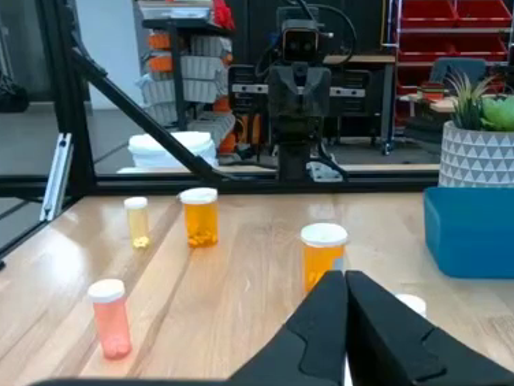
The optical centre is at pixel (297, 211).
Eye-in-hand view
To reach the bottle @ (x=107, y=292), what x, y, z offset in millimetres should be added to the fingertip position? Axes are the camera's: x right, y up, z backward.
(-157, -43, -231)

